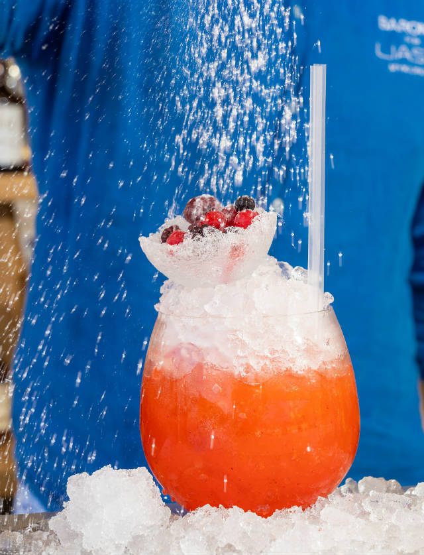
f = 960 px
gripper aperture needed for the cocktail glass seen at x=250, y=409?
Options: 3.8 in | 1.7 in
3.8 in
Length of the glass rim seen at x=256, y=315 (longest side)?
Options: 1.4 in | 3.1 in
3.1 in
